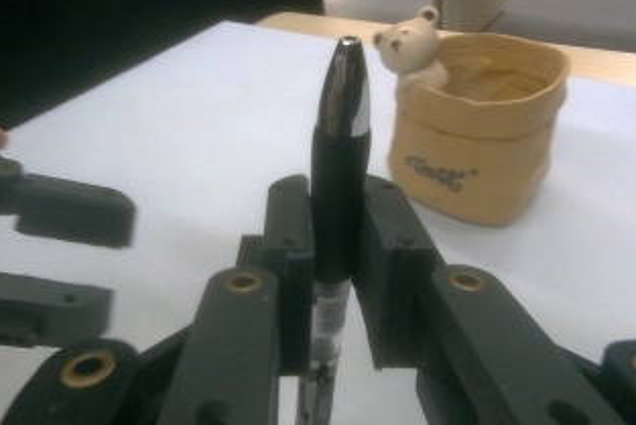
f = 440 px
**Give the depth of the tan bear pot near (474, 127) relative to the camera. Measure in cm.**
I'd estimate 19.6 centimeters.

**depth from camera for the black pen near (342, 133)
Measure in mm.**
It's roughly 83 millimeters from the lens.

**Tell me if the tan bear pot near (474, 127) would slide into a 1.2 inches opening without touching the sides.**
no

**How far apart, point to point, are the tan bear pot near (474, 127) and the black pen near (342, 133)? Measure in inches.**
Around 5.3 inches.

